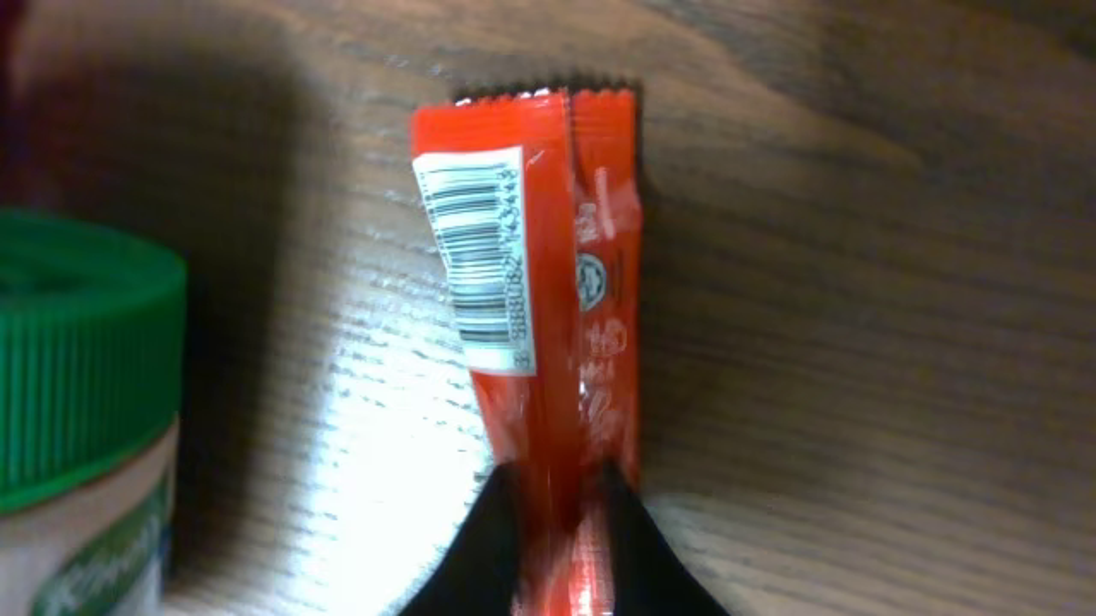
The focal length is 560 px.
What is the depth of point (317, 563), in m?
0.110
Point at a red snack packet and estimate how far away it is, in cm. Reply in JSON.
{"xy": [523, 159], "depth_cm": 8.3}
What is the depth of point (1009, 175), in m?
0.083
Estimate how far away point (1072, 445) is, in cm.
8.9
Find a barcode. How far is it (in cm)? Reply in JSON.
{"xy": [470, 182], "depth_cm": 8.5}
